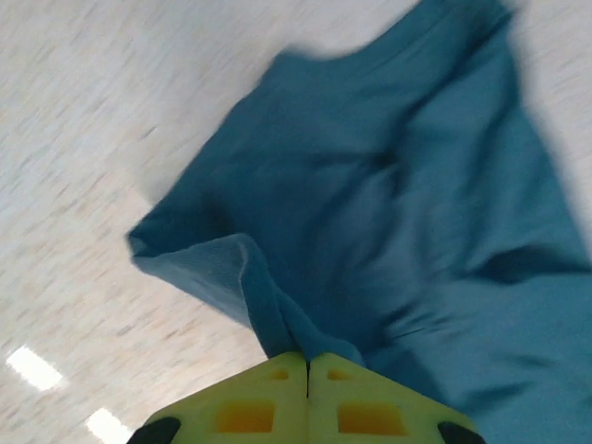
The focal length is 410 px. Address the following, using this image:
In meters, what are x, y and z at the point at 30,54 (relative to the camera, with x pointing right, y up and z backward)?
(-0.156, 0.099, -0.244)

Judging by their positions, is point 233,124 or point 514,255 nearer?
point 233,124

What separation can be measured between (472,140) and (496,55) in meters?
0.067

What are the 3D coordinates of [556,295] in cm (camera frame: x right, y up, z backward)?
(18.9, -5.3, -29.2)

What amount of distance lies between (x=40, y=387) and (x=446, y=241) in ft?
0.869

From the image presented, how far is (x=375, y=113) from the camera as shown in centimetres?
27.6

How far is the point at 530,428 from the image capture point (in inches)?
11.43

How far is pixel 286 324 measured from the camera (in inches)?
3.88

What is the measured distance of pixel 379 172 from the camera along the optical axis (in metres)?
0.273

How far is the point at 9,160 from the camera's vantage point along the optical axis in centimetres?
23.9

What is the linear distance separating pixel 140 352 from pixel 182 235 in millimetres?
74

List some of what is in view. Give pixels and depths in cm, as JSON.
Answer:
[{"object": "t-shirt", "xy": [388, 215], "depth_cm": 27.1}]

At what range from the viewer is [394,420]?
0.068m

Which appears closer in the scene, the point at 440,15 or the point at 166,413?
the point at 166,413

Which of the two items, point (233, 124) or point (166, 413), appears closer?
point (166, 413)

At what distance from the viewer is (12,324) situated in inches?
9.26

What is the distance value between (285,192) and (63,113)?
0.141 meters

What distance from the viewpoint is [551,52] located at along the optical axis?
310mm
